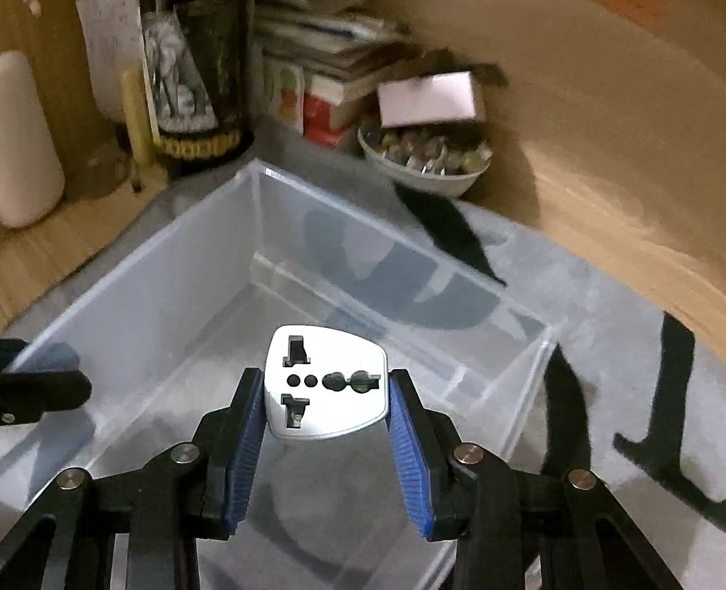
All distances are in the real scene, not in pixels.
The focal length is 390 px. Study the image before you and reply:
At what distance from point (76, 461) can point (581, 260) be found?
0.380 metres

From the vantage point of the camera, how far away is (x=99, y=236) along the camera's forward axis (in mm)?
253

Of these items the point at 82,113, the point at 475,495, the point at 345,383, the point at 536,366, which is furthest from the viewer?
the point at 82,113

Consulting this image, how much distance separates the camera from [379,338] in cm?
21.5

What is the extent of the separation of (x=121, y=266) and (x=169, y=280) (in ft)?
0.094

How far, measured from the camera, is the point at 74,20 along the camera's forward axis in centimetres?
21.4

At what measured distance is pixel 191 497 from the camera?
67mm

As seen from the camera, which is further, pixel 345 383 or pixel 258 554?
pixel 258 554

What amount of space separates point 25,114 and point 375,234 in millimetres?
292

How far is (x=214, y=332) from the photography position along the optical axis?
206mm

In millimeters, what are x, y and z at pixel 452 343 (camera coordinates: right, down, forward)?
(45, 24, 189)

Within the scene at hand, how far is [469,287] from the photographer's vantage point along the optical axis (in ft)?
0.520

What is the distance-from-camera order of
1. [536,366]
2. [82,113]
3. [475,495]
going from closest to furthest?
[475,495], [536,366], [82,113]

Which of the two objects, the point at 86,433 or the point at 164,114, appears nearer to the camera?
the point at 86,433

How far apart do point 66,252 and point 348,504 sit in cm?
27.6

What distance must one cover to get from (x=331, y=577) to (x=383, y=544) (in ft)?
0.094

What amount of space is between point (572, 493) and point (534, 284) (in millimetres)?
219

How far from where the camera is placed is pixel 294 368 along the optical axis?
0.115 m

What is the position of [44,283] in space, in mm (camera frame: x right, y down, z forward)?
(-238, -7, 217)

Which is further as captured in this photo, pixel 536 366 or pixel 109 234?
pixel 109 234

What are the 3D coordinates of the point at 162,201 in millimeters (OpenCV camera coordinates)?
(-143, -67, 245)

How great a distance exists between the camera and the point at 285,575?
5.37 inches

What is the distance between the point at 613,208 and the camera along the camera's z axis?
0.290 m
